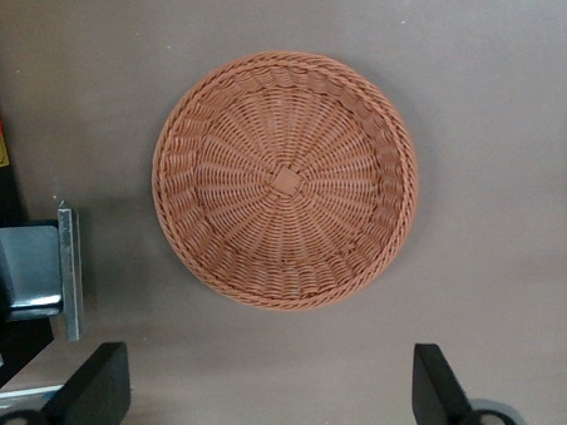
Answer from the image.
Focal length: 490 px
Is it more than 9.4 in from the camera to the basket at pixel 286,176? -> Yes
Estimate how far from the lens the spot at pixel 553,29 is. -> 519 mm
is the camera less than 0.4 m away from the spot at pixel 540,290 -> No
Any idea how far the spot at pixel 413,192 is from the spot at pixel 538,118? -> 180 mm
